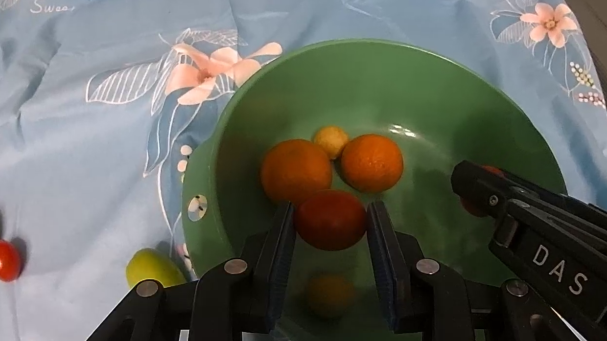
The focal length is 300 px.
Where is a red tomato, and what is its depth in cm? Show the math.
Position in the image: (330, 227)
Endpoints: (330, 189), (330, 251)
Span in the image = 251 - 189 = 62 px
Physical span ≈ 2.4 cm
Depth = focal length * physical span / span in the image = 300 * 2.4 / 62 = 11.6 cm
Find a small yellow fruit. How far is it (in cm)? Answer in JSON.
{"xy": [330, 139], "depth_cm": 21.0}
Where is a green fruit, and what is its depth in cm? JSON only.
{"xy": [151, 266], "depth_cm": 12.7}
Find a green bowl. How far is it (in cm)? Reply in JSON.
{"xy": [433, 90], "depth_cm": 22.0}
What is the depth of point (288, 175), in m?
0.174
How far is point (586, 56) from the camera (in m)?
0.364
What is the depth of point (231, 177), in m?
0.145
